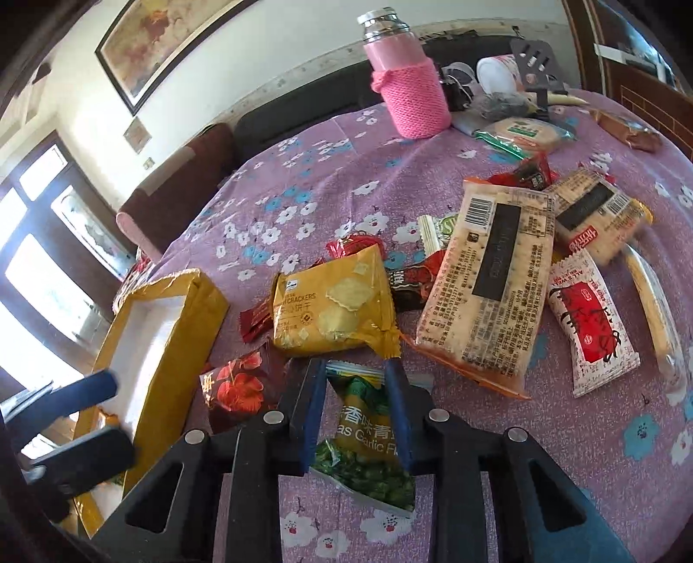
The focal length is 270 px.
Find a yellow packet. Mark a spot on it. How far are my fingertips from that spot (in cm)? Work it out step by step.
Where the fingertips would meet: pixel (356, 371), depth ≈ 12.9 cm
Yellow packet: pixel (335, 305), depth ≈ 14.3 cm
Ahead = object depth − fingertip depth = 14.3 − 12.9 = 1.4 cm
Right of the fingertips ≈ -1.1 cm
Down from the fingertips ≈ -3.2 cm
Distance = √(ahead² + right² + down²) = √(1.4² + (-1.1)² + (-3.2)²) = 3.7 cm
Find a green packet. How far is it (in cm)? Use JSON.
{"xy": [359, 460], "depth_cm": 9.7}
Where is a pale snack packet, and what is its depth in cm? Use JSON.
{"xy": [480, 319], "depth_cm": 11.2}
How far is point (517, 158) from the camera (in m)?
0.200
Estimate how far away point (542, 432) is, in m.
0.088
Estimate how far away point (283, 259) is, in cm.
24.3
